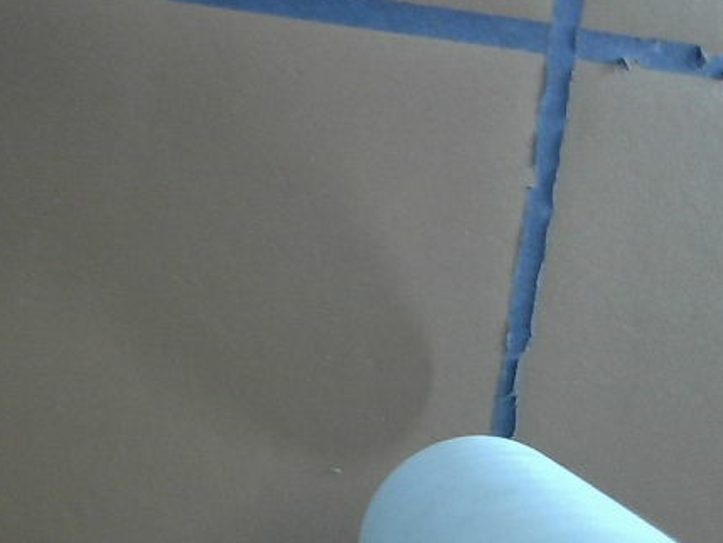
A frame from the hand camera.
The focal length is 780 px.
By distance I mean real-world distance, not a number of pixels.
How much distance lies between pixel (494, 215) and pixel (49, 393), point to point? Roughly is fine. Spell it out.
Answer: one hundred forty millimetres
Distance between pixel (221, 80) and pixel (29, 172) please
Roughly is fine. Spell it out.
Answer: sixty millimetres
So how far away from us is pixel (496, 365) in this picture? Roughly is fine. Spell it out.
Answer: two hundred forty-one millimetres
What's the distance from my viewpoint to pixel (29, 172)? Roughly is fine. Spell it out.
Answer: two hundred fifteen millimetres
